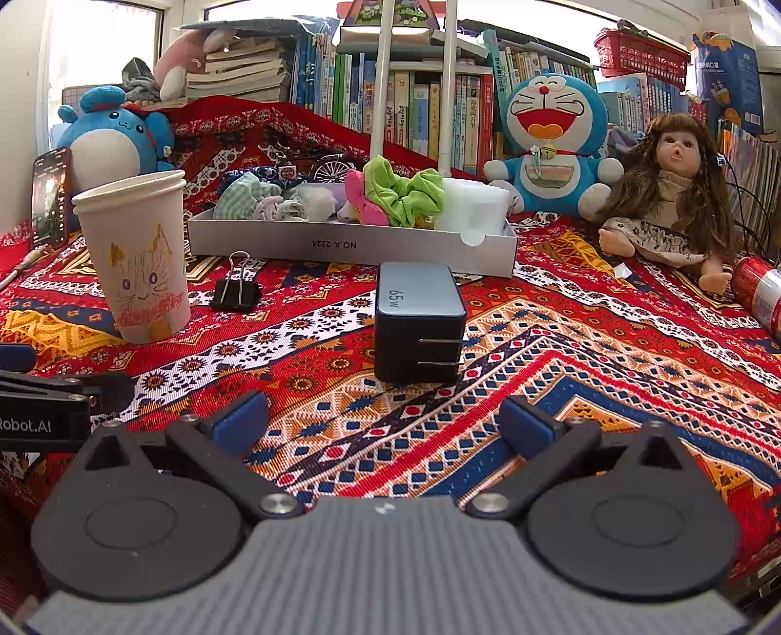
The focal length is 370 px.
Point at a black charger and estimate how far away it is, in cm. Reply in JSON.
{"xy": [418, 325], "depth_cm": 16.0}
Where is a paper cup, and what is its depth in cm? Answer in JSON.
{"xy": [139, 259], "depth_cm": 16.6}
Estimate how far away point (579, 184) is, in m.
0.444
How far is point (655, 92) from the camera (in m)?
0.472
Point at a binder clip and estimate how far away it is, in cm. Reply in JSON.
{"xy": [237, 291], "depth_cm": 23.3}
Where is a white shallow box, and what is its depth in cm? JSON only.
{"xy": [352, 243], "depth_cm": 28.7}
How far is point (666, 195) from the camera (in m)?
0.343
